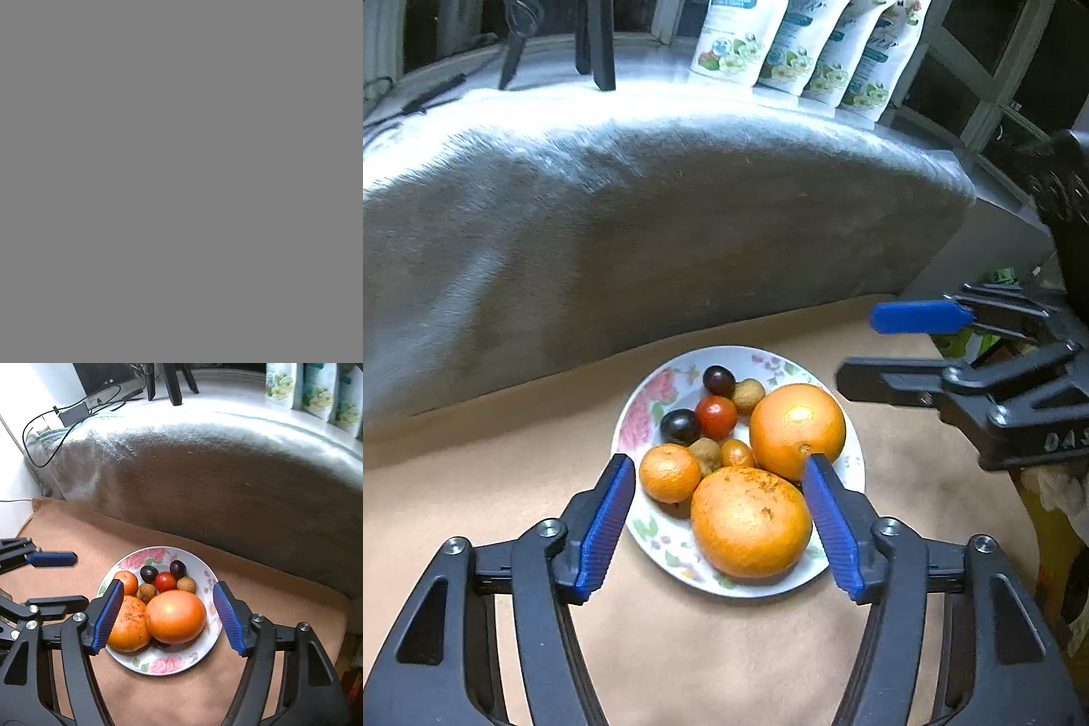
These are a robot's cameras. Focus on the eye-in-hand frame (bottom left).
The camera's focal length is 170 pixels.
Q1. Which is nearer to the camera, would you say: the power adapter near (73,413) or the white flowered plate near (165,665)?
A1. the white flowered plate

Q2. Please report the distance between the lens and the big oranges near (175,616). Give it in centimeters.
A2. 15.7 centimeters

Q3. does the point at (185,569) exceed 15 centimeters in distance from the camera
Answer yes or no.
A3. yes

Q4. Please give distance of the power adapter near (73,413) from the white flowered plate near (165,665). Give it in centimeters.
A4. 47.9 centimeters

